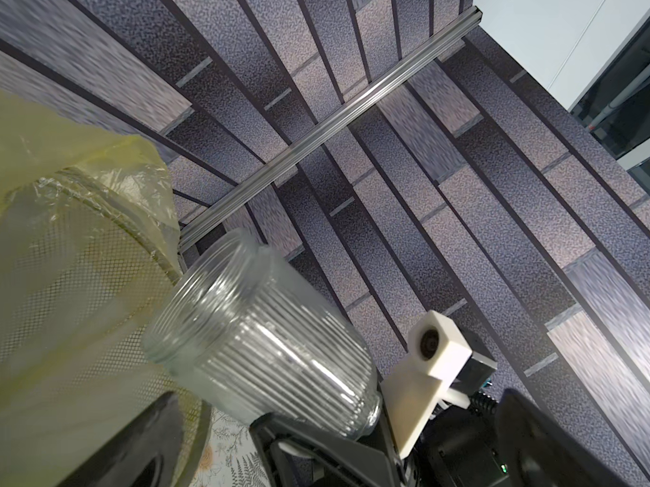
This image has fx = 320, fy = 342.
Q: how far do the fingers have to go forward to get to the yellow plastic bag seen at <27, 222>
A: Roughly 14.3 centimeters
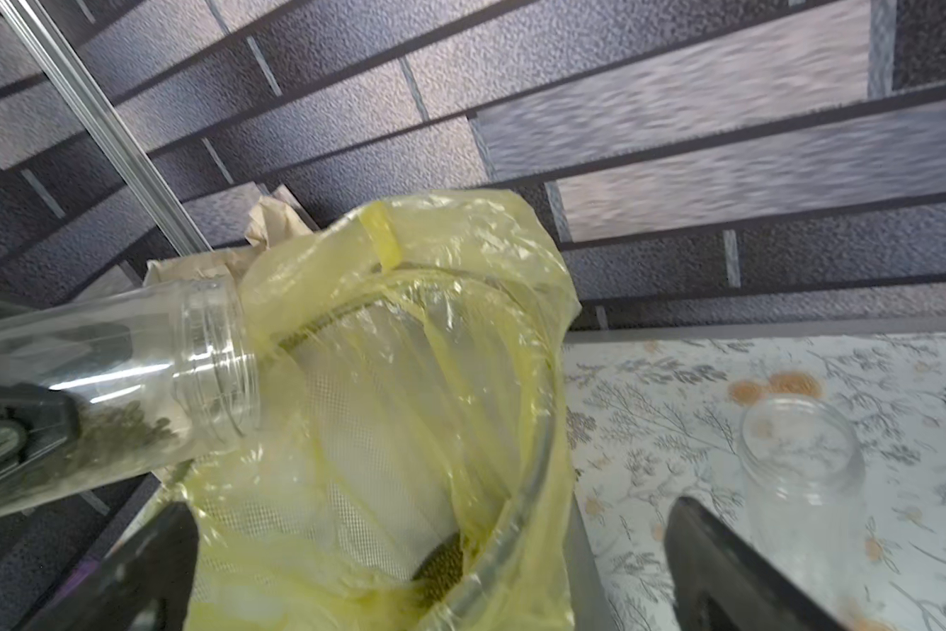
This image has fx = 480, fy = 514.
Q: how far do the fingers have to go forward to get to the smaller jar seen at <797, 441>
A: Roughly 12.6 centimeters
